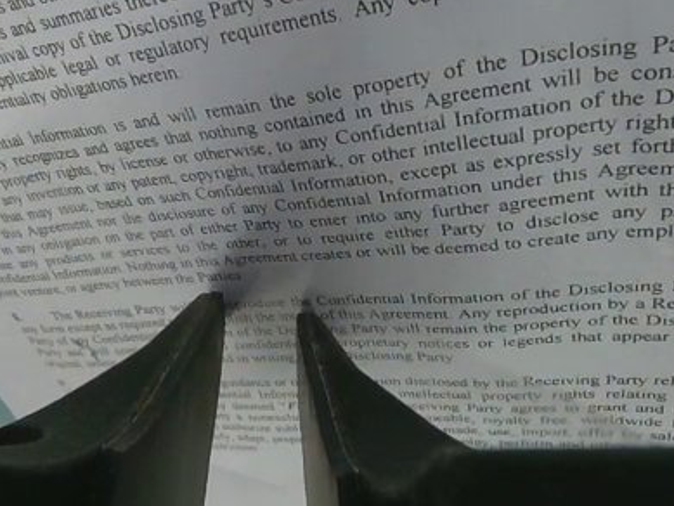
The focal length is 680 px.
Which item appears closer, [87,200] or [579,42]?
[579,42]

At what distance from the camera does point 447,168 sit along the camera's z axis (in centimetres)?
12.0

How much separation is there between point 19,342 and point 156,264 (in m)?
0.057

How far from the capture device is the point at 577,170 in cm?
11.6

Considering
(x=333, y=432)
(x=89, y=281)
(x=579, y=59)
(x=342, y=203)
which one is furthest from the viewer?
(x=89, y=281)

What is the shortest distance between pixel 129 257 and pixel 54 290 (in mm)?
26

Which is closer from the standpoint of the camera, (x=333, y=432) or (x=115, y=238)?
(x=333, y=432)

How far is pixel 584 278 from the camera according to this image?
0.426 feet

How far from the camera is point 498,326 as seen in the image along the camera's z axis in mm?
141

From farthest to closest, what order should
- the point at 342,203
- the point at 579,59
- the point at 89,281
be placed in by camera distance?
1. the point at 89,281
2. the point at 342,203
3. the point at 579,59

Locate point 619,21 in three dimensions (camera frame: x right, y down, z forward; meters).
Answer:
(0.040, -0.033, 0.100)

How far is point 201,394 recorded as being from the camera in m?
0.133

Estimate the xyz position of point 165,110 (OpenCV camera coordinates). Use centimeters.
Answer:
(-3.1, -2.6, 12.2)

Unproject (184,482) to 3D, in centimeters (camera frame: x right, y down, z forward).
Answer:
(-2.5, 3.8, 11.0)

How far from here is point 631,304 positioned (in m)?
0.132

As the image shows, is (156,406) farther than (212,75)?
No

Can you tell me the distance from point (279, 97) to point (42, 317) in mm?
93

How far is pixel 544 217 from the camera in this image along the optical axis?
123mm

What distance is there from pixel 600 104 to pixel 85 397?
0.293 ft

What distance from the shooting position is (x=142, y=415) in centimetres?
8.8

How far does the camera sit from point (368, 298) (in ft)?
0.469

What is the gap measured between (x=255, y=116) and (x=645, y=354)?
0.293 feet
